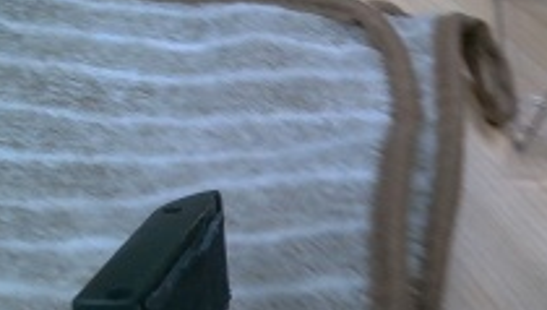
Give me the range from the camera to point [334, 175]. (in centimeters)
15.8 centimetres
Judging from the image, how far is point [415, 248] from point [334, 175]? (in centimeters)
3.0 centimetres
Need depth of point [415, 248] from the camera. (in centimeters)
14.9 centimetres
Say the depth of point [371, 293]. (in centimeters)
13.5 centimetres
